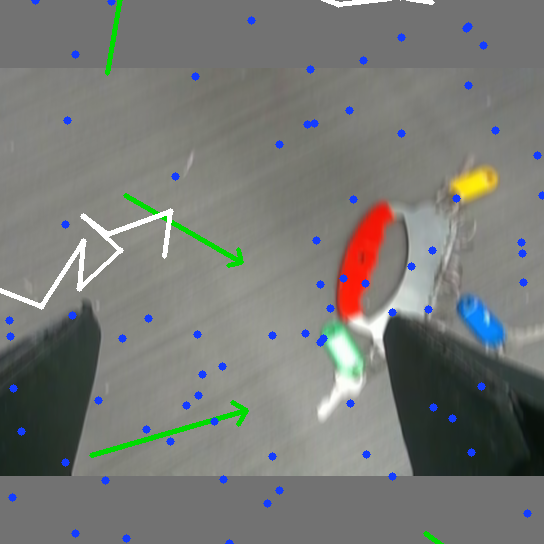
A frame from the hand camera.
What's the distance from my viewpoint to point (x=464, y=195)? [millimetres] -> About 478 mm.
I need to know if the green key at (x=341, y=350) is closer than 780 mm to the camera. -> Yes.
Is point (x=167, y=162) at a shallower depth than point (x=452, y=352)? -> No.
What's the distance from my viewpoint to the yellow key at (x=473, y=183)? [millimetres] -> About 481 mm.
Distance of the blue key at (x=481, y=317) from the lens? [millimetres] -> About 451 mm.
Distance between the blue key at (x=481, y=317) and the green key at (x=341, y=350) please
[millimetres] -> About 128 mm.
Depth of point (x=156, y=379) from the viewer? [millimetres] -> About 431 mm.
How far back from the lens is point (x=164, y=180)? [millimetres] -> About 480 mm.
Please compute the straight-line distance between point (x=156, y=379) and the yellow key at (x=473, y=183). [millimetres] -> About 341 mm.
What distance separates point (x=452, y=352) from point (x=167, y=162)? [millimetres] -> About 420 mm.
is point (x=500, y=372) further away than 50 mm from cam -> Yes.
